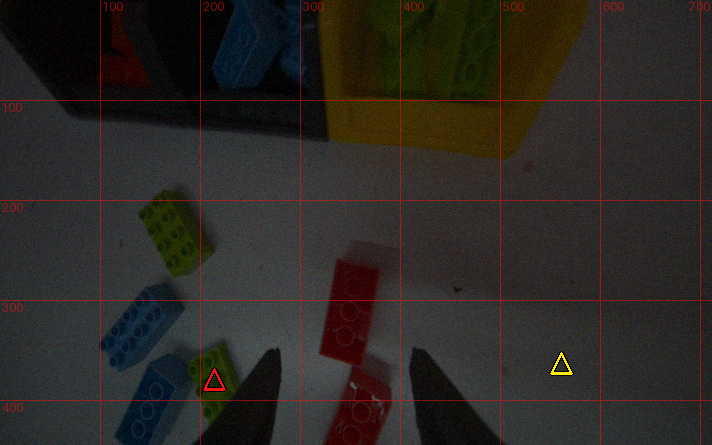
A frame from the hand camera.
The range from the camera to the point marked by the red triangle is 0.200 m.
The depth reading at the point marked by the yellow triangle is 0.167 m.
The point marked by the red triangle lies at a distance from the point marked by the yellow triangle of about 0.254 m.
